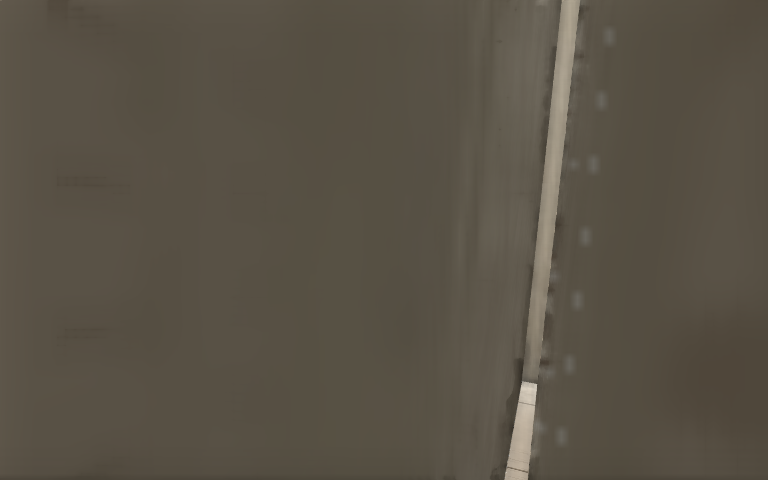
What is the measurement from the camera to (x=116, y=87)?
8.1 centimetres

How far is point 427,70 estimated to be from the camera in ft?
0.843

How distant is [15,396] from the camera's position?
71 millimetres

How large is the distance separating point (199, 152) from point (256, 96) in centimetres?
2.5

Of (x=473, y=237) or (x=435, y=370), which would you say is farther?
(x=473, y=237)

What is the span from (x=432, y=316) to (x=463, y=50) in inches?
7.21

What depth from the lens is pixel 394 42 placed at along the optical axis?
0.673 ft

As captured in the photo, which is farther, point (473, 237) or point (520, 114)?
point (520, 114)

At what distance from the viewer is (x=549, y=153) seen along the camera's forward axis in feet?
7.825

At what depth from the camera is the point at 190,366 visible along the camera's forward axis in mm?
106

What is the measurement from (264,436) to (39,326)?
0.080 m

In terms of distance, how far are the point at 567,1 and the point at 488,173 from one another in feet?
7.099

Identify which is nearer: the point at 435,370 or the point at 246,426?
the point at 246,426

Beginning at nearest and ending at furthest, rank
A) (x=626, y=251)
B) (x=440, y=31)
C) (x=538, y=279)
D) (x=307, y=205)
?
(x=626, y=251), (x=307, y=205), (x=440, y=31), (x=538, y=279)

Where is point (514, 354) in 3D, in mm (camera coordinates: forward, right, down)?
(1501, 399, 350)

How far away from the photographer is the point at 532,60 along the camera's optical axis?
0.945m

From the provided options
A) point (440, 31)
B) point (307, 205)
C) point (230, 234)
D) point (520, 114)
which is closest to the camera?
point (230, 234)

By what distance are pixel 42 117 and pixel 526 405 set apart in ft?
8.170

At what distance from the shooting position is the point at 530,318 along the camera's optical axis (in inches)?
99.18

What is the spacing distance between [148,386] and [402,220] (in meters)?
0.162

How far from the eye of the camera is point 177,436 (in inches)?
4.10

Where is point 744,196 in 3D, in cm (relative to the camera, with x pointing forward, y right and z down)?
(2.7, 2.0, -0.2)

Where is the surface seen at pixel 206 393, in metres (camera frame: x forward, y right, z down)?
(0.112, -0.040, 0.035)
